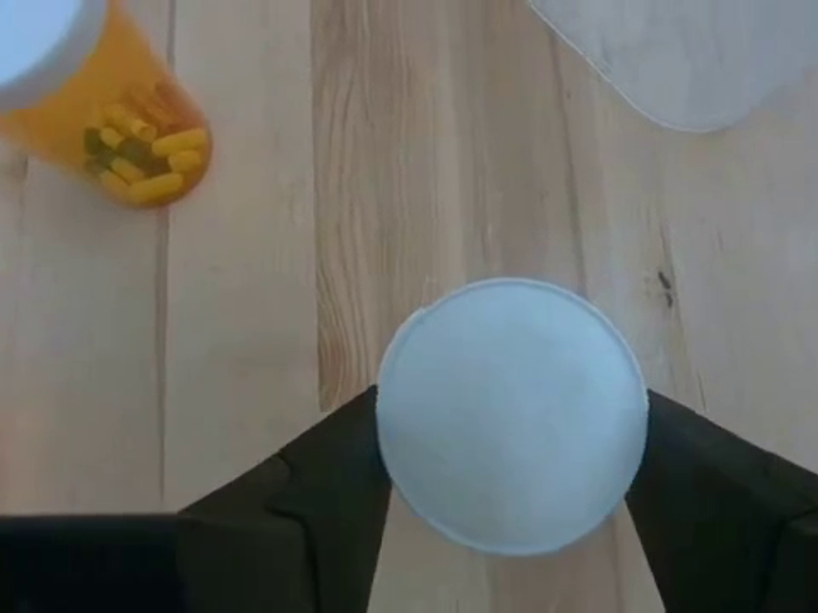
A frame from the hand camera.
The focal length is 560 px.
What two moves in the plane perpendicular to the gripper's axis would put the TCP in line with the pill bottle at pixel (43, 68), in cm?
Left: 8.7 cm; up: 6.2 cm.
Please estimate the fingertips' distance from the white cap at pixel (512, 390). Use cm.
1.9 cm.
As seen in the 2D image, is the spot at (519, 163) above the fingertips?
Yes.
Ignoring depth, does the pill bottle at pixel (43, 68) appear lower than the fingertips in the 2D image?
No.
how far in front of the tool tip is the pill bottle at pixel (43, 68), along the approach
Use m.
0.016 m.
